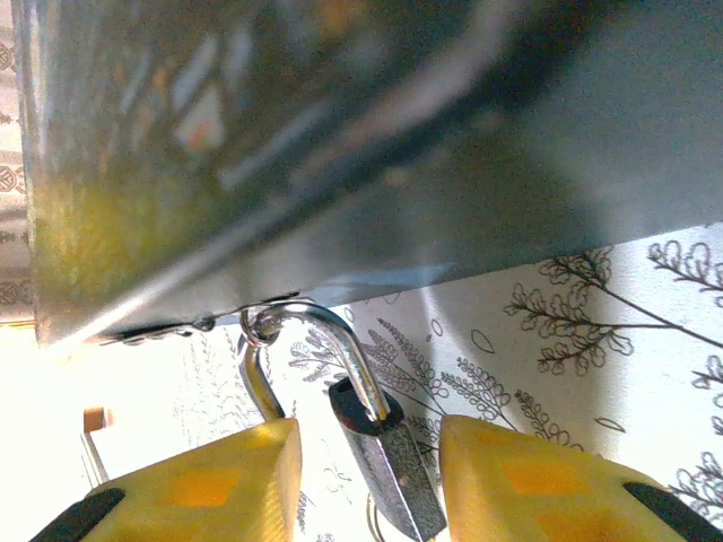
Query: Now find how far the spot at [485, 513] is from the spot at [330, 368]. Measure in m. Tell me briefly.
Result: Measured in 3D, the distance from the spot at [330, 368] to the spot at [485, 513] is 0.088 meters.
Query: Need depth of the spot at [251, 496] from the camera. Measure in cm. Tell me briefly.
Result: Relative to the camera, the spot at [251, 496] sits at a depth of 6.2 centimeters.
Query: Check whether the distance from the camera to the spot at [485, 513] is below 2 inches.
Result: No.
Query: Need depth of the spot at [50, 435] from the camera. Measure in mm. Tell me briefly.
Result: Along the camera's viewing axis, the spot at [50, 435] is 600 millimeters out.
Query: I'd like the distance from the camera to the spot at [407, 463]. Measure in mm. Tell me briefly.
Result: The spot at [407, 463] sits 102 millimeters from the camera.
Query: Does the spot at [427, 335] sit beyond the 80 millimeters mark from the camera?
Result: Yes.
